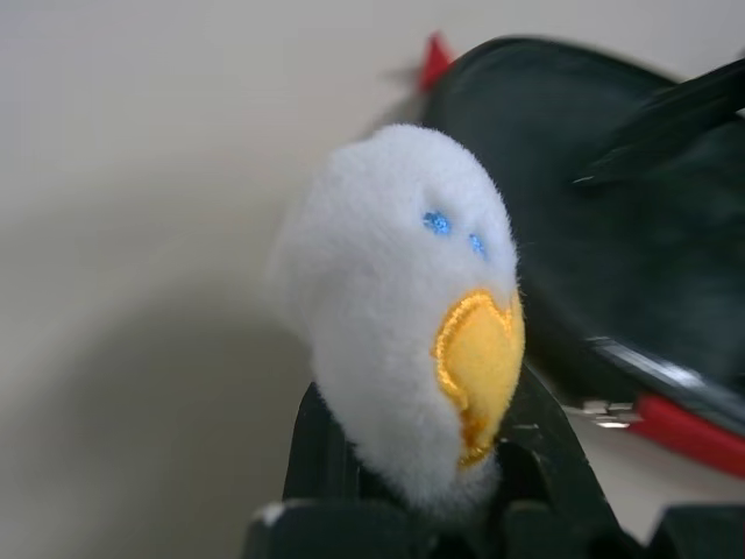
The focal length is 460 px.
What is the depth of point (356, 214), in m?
0.065
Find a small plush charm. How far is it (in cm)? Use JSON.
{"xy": [391, 267], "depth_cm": 6.0}
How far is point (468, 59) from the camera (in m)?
0.174
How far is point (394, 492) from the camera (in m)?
0.059
